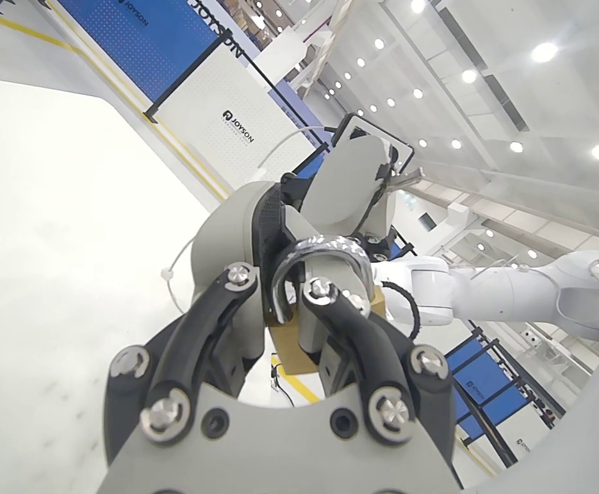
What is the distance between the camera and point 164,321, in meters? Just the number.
0.38
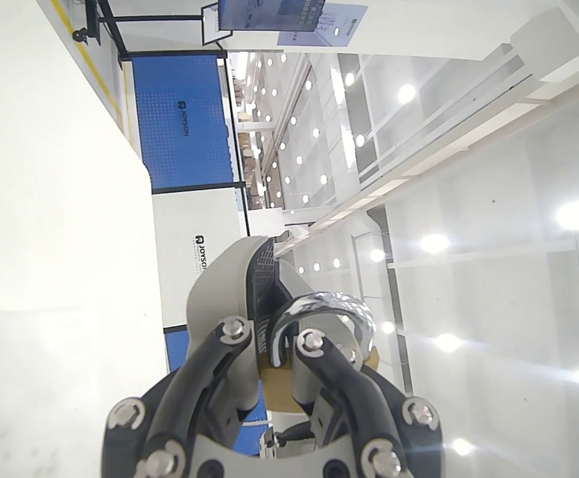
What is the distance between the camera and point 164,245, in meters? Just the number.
3.21
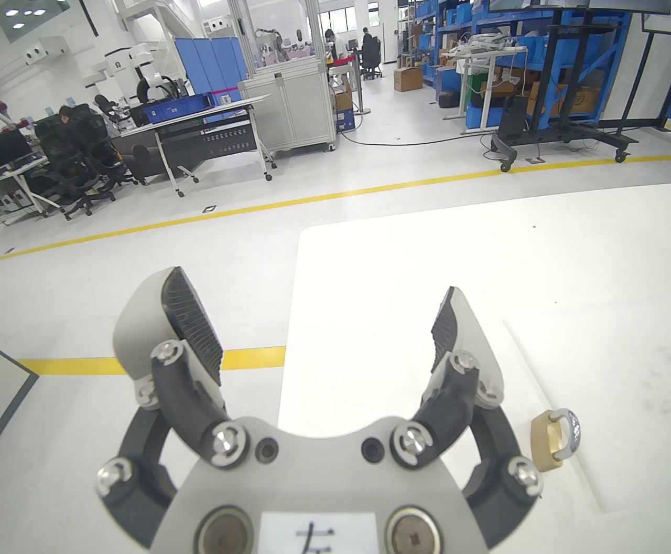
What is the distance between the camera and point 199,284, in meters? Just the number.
1.57
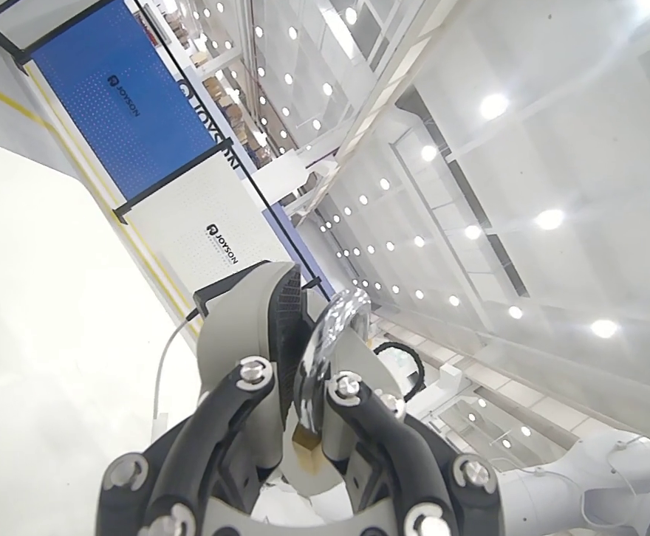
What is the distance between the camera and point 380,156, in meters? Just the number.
6.20
